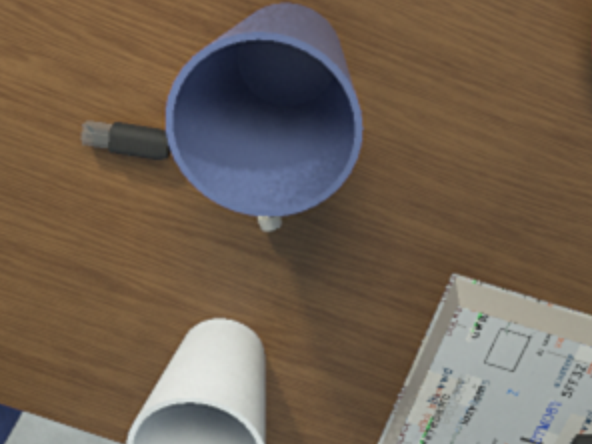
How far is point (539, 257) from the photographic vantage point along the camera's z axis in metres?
0.483

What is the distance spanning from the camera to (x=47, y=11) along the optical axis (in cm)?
44.1

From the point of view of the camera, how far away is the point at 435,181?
0.467 m

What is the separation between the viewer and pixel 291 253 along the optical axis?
0.496 m

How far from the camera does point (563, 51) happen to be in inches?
16.79

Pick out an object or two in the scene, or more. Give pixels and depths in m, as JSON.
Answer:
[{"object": "cup", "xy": [267, 115], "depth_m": 0.439}]

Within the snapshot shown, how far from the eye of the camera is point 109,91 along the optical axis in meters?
0.459

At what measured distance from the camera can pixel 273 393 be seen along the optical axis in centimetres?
54.4
